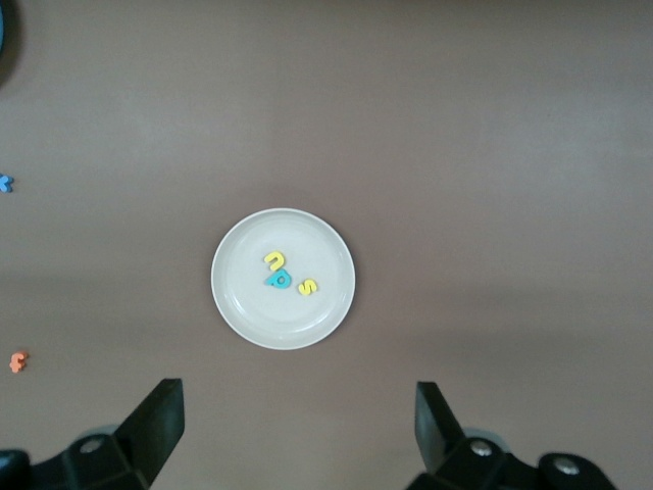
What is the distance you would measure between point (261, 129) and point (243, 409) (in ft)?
1.349

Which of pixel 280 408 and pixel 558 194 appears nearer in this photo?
pixel 558 194

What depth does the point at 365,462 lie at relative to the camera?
0.596m

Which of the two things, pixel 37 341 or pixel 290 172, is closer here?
pixel 290 172

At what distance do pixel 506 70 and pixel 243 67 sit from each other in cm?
35.3

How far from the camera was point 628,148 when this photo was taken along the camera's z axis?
533 millimetres

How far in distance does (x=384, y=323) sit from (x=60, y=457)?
0.491m

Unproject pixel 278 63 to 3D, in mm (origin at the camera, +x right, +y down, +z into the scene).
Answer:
(-69, -245, 528)

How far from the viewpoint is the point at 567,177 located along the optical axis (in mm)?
539

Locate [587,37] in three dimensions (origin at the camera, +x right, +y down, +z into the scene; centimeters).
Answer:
(34.1, -27.6, 51.6)

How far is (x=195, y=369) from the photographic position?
1.920 ft

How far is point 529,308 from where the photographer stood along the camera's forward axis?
1.843ft

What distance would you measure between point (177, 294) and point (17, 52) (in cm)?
39.2

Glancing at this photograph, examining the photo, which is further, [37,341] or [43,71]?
[37,341]

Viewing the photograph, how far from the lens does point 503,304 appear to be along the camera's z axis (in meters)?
0.562

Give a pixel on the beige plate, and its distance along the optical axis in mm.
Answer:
[245,296], 563 mm

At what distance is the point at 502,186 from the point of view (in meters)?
0.542

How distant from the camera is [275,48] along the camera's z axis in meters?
0.525
